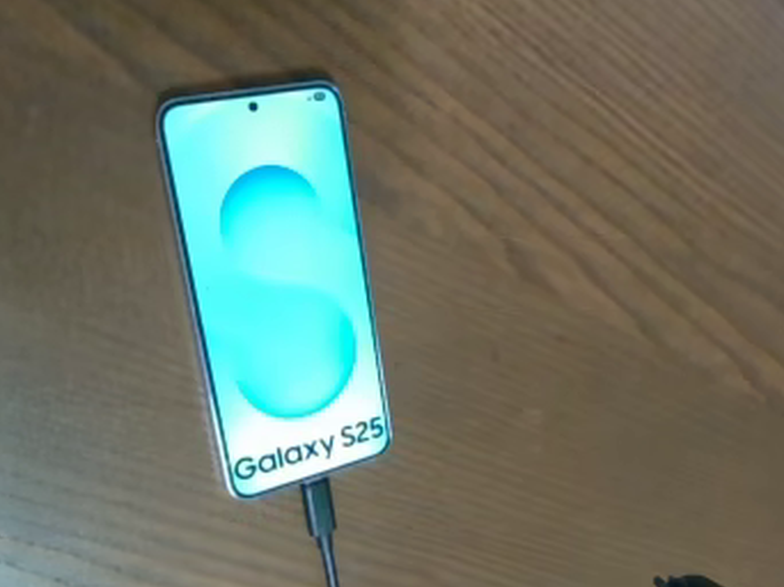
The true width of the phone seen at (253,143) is 6.8 centimeters.
